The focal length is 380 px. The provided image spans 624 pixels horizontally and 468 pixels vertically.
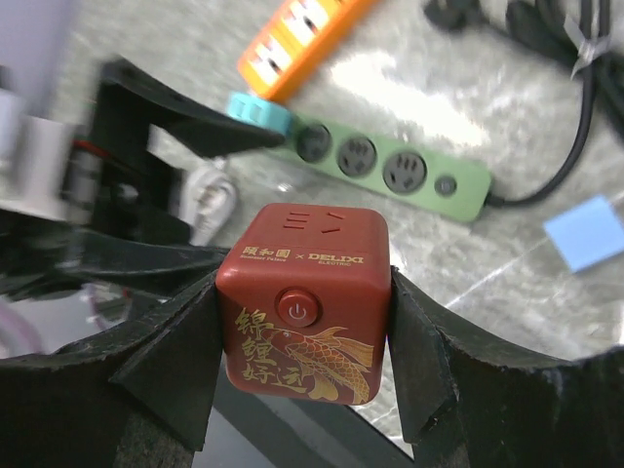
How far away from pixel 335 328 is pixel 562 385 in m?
0.084

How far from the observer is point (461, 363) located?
0.219 ft

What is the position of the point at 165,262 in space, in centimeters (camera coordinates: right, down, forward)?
(-9.1, 1.8, 22.7)

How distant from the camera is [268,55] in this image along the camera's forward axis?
0.370 m

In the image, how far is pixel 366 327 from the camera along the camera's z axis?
0.399 feet

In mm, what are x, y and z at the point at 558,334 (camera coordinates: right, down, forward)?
(190, 82, 303)

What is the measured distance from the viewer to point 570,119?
29.1 centimetres

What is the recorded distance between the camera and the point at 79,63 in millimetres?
546

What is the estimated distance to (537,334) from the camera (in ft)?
1.014

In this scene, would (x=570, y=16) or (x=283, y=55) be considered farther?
(x=283, y=55)

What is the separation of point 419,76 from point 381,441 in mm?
344

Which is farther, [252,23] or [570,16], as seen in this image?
[252,23]

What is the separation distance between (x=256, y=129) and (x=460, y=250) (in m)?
0.198

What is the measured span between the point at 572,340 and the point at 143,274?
0.317 m

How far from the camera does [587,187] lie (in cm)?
28.9

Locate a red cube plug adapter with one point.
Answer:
[305,302]

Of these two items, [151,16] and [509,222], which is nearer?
[509,222]

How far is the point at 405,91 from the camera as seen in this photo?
0.345 m
